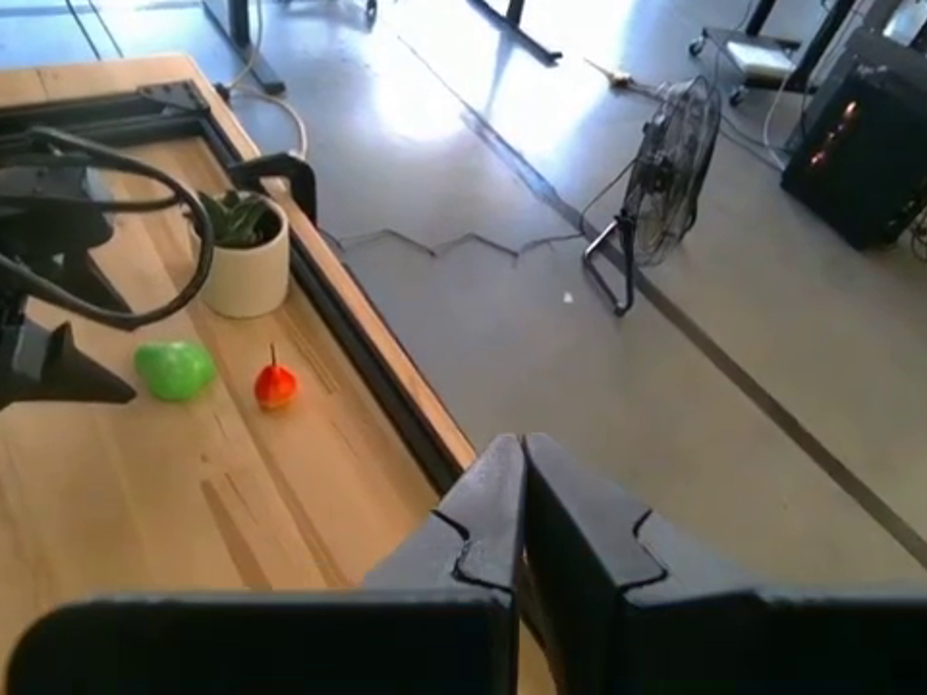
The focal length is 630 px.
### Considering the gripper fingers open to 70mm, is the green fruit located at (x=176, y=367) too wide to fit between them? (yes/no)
No.

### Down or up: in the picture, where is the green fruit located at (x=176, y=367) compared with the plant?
Down.

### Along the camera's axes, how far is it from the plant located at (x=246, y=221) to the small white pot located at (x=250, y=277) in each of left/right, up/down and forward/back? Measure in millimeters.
Right: 2mm; down: 44mm; forward: 3mm.

